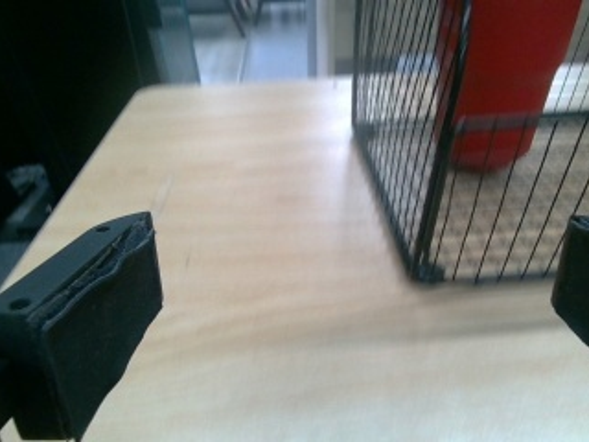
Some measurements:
How much distance lies between the point at (x=6, y=113) and the point at (x=196, y=284), point to point? Measure in m. Answer in JSON. Answer: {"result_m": 1.311}
Which is farther away in this picture, the cup or the point at (x=76, y=115)? Answer in JSON. Answer: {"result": "point at (x=76, y=115)"}
